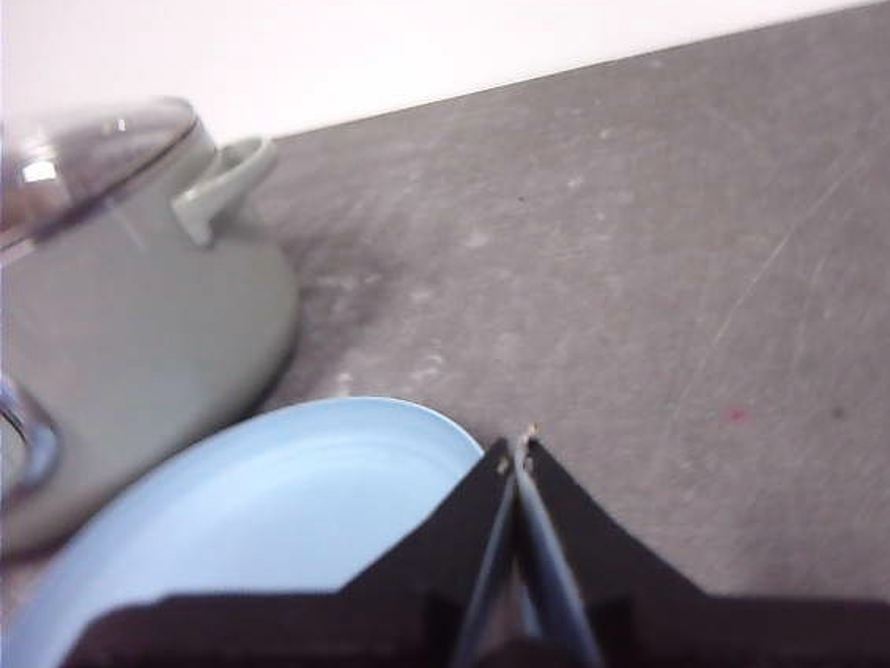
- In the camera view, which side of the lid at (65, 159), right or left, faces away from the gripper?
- Left.
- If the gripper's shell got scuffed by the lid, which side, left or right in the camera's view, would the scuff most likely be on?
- Left.
